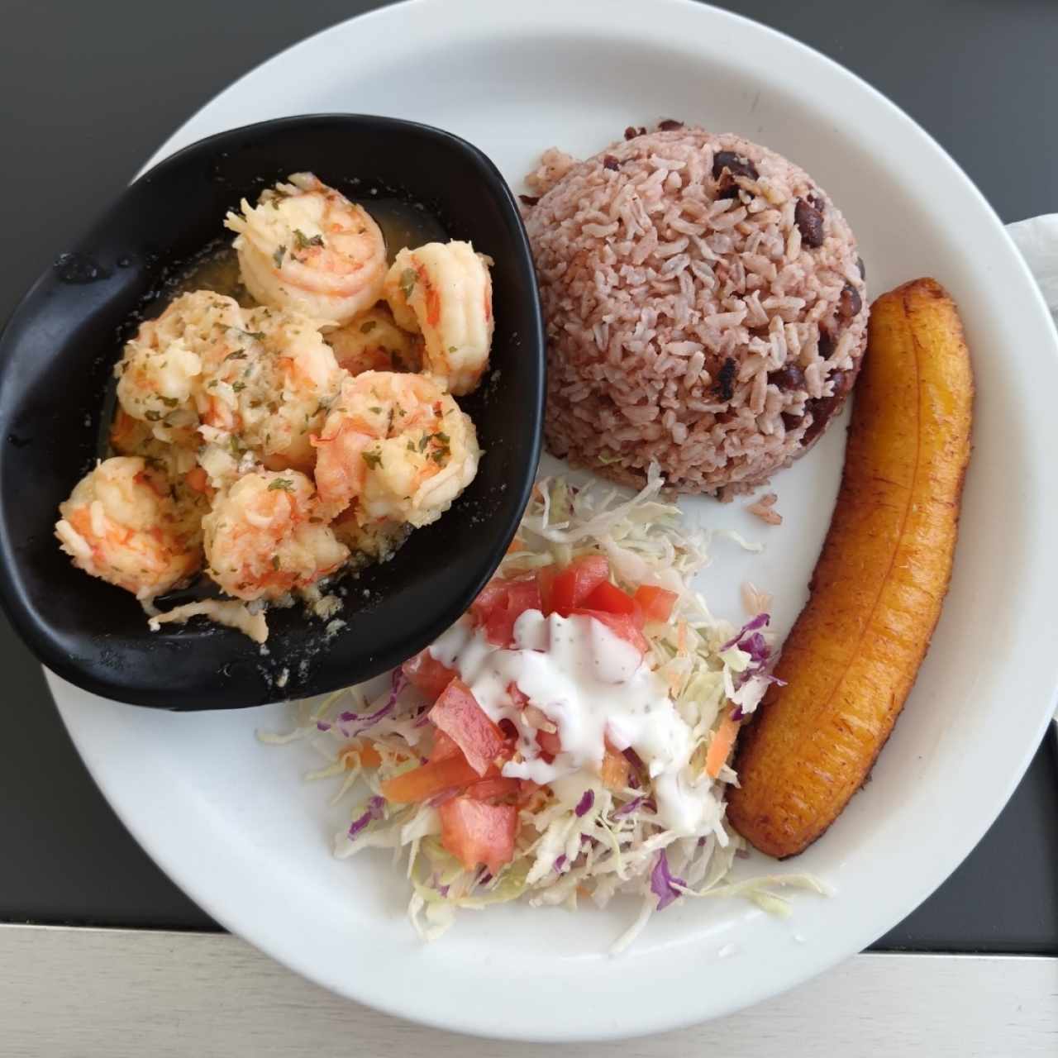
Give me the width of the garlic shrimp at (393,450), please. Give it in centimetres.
Looks like 3.7 centimetres.
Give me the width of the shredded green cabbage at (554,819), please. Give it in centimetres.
Looks like 13.0 centimetres.
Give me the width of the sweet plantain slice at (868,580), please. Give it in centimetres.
Looks like 3.5 centimetres.
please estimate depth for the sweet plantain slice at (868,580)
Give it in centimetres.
37.4 centimetres or so.
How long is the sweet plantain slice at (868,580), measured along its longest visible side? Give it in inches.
I'd say 6.2 inches.
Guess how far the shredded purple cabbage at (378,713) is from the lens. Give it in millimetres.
Roughly 376 millimetres from the viewpoint.
